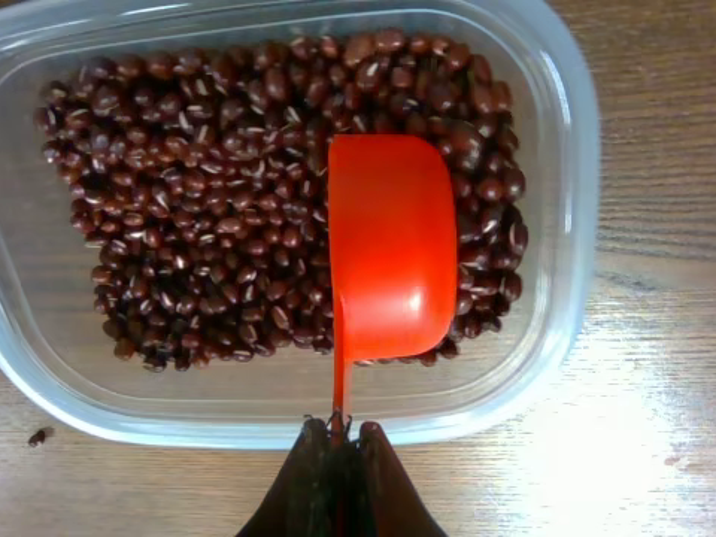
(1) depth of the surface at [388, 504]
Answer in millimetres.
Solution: approx. 61 millimetres
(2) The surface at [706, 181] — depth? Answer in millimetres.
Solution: approx. 170 millimetres
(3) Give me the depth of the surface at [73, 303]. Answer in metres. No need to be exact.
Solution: approx. 0.21 metres
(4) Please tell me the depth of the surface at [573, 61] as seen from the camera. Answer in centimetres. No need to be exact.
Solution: approx. 9 centimetres
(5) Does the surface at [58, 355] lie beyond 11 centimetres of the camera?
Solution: yes
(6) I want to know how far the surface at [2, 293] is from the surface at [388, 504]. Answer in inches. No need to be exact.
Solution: approx. 5 inches
